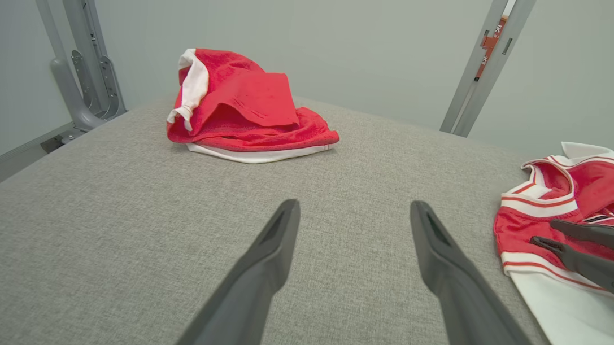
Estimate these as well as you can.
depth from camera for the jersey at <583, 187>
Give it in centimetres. About 32.8 centimeters
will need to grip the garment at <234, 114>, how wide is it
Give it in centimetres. About 16.3 centimeters
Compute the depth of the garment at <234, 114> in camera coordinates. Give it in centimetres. About 28.0 centimeters
